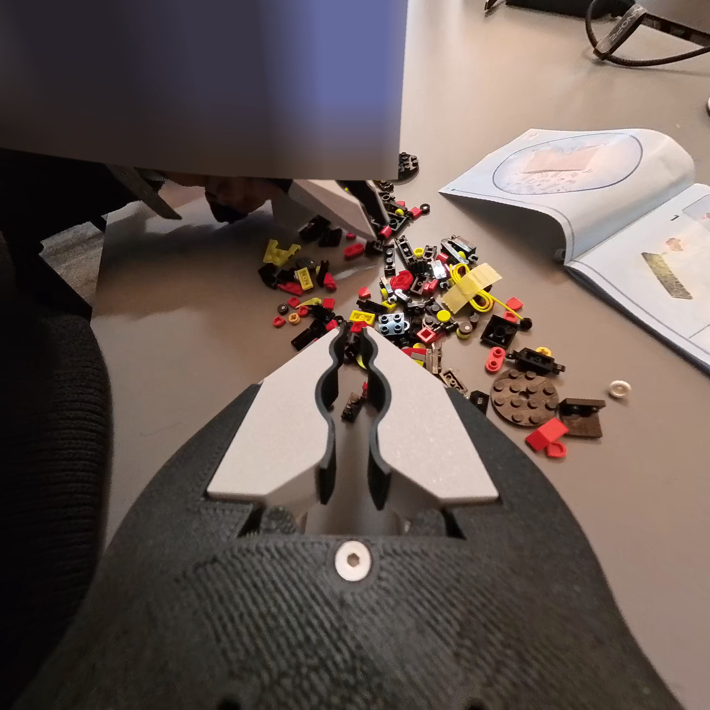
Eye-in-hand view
### between the point at (640, 253) and the point at (566, 457) which is further from camera
the point at (640, 253)

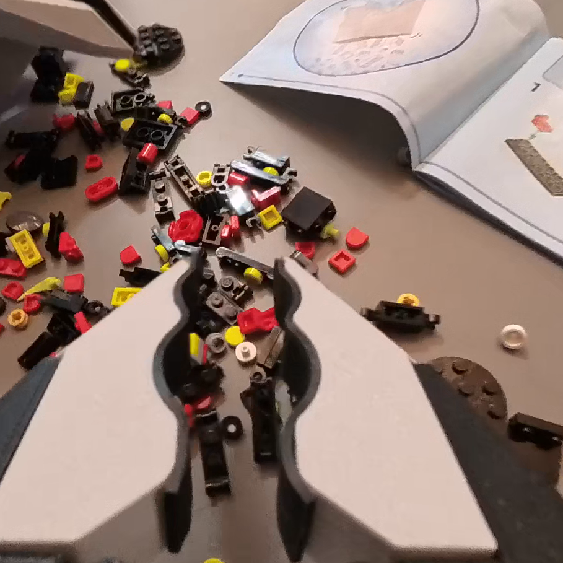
### between the point at (93, 62) and the point at (311, 144) which is further from camera
the point at (93, 62)

